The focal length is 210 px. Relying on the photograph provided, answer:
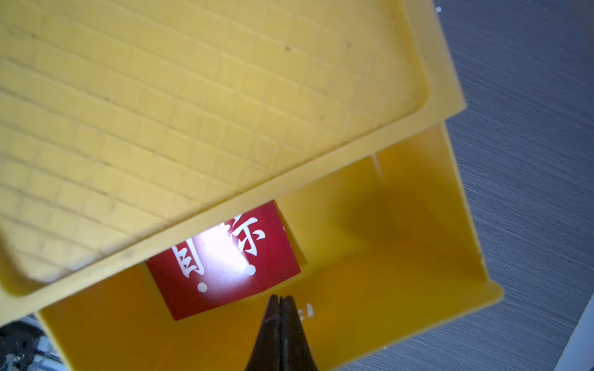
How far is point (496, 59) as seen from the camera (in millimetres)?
279

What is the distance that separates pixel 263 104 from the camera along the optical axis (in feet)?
0.247

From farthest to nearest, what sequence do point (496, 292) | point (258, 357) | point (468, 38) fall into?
1. point (468, 38)
2. point (496, 292)
3. point (258, 357)

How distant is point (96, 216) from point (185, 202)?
1.29 inches

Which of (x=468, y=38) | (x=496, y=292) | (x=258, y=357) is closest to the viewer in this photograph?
(x=258, y=357)

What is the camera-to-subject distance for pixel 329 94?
75mm

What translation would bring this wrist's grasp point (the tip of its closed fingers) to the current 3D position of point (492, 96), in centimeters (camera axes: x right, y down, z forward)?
(28.1, -16.5, 18.8)

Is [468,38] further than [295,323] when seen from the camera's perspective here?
Yes

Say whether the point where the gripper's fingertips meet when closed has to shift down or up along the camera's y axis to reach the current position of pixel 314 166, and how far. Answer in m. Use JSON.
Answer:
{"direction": "up", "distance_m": 0.058}

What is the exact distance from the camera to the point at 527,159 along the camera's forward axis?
0.951 feet

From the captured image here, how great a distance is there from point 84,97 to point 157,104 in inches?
1.00

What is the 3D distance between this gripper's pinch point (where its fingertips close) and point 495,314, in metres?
0.399

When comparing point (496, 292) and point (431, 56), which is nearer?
point (431, 56)

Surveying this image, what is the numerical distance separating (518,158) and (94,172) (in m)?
0.450

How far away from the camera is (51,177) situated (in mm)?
75

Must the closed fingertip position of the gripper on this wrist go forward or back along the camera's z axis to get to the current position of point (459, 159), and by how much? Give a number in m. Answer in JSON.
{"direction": "forward", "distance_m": 0.194}

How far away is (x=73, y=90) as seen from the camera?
73 mm

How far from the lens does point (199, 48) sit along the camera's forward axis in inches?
2.95

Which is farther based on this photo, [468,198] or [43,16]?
[468,198]

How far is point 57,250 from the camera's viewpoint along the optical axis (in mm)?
77

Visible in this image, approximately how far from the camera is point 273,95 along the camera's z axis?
2.95 inches

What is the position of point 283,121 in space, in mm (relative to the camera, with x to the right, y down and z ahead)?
(-1, -22, 75)

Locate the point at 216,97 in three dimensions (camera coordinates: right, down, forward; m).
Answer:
(-0.025, -0.030, 0.075)

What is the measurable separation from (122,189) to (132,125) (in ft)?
0.073

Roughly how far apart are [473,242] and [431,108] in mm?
63

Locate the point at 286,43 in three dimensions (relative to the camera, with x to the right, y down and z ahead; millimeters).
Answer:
(0, -48, 74)
